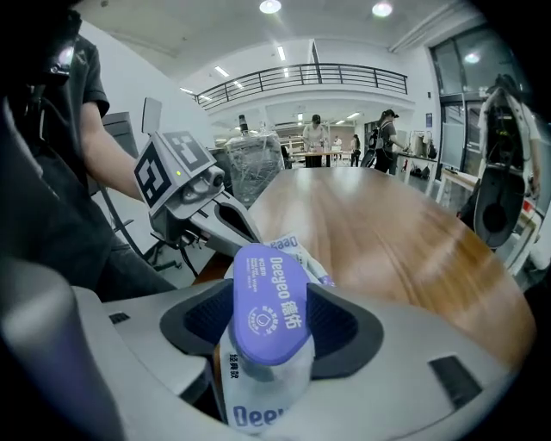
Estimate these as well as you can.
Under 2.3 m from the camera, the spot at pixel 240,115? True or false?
true
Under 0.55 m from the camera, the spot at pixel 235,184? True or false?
false
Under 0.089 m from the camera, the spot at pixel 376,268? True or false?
false
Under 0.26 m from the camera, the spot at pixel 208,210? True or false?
true
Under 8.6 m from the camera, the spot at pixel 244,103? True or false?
true
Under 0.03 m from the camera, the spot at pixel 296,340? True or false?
false
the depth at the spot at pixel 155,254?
1.4 m
